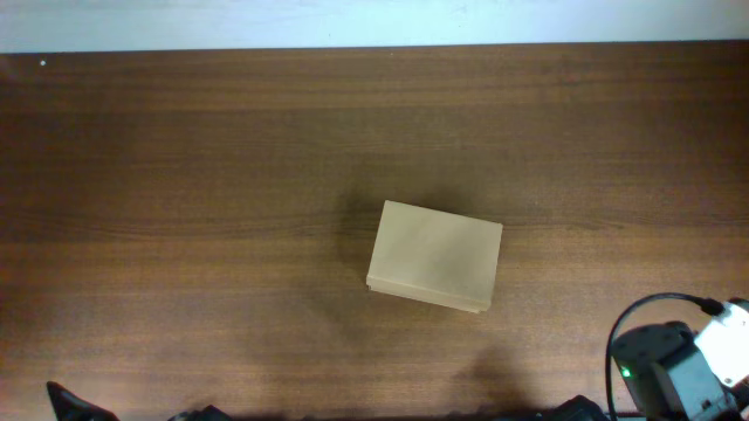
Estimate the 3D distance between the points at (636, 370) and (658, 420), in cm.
4.9
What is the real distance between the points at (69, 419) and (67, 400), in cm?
2.4
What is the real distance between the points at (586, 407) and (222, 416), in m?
0.478
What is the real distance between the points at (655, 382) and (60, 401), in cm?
57.5
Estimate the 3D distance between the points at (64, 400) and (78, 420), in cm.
2.6
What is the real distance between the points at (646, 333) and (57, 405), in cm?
58.2
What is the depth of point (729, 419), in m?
0.425
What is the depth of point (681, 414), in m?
0.425
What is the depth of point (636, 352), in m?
0.445
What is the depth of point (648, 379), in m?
0.437
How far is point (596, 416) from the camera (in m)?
0.688
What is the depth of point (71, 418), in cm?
54.0
